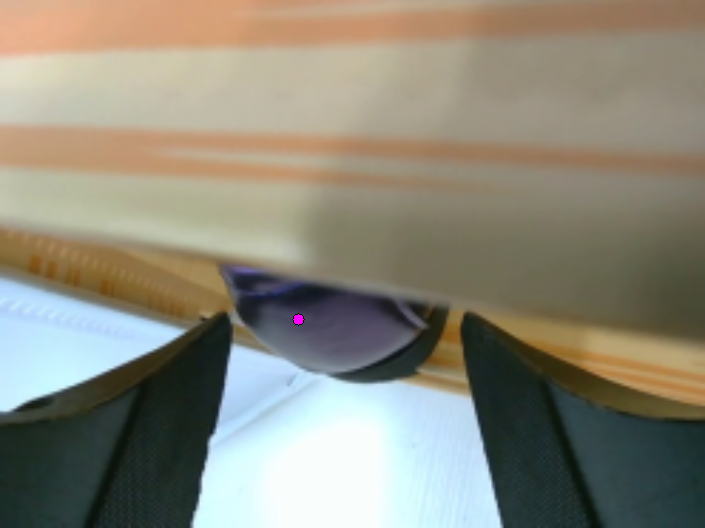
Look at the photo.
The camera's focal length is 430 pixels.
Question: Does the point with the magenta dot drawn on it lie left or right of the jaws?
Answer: Left, that's it.

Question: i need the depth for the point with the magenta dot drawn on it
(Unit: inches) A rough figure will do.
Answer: About 5 inches from the camera.

